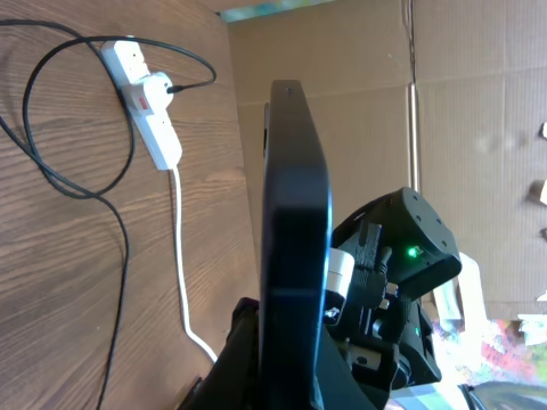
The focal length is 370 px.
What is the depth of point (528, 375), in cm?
96.0
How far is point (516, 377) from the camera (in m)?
0.970
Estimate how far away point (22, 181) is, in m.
0.378
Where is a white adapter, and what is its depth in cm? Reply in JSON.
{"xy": [144, 85], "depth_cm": 50.7}
